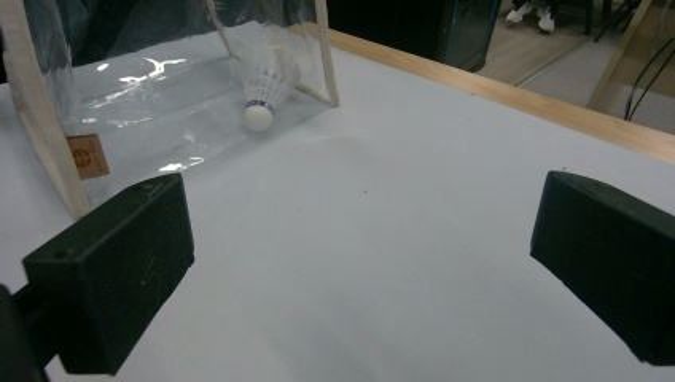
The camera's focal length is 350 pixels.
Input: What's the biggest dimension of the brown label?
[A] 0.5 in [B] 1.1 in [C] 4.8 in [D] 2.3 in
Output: [B]
